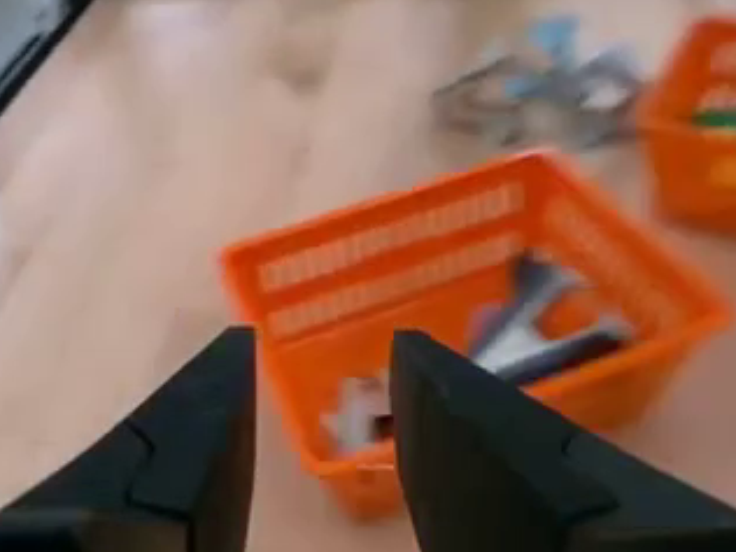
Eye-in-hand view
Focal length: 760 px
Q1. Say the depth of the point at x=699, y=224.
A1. 37.7 cm from the camera.

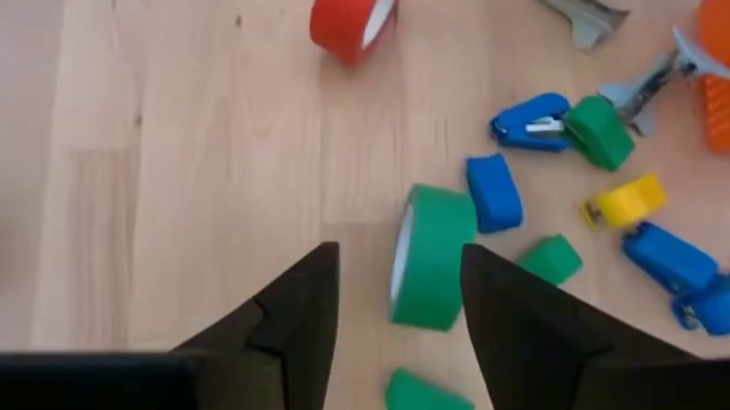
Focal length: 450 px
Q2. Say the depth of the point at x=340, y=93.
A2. 23.7 cm from the camera.

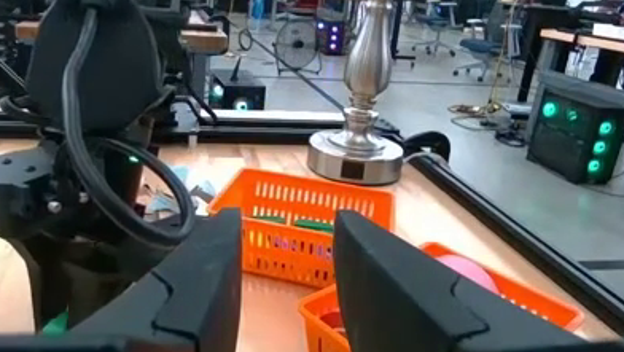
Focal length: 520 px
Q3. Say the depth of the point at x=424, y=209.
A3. 61.2 cm from the camera.

